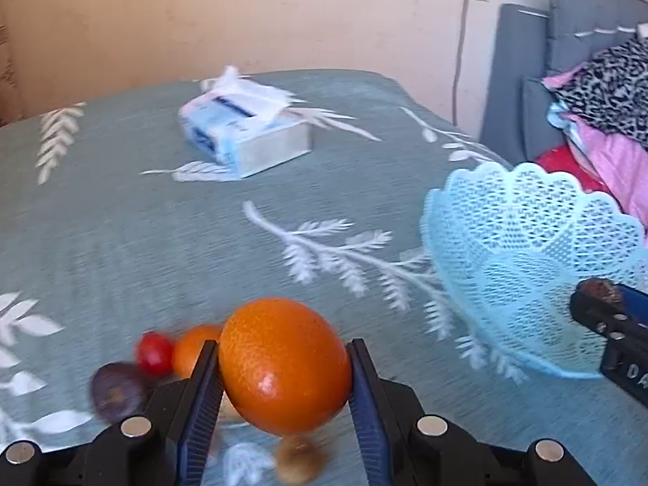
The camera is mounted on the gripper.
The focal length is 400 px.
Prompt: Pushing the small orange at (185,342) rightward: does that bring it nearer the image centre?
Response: Yes.

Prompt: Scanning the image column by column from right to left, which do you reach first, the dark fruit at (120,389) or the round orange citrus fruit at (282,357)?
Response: The round orange citrus fruit.

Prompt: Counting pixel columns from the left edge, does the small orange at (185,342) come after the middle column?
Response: No.

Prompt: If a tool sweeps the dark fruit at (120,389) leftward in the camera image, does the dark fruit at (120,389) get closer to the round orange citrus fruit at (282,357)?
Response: No.

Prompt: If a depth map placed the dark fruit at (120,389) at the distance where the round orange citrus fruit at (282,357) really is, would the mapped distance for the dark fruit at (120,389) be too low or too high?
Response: Too low.

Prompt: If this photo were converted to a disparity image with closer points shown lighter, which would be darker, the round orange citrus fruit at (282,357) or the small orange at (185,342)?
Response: The small orange.

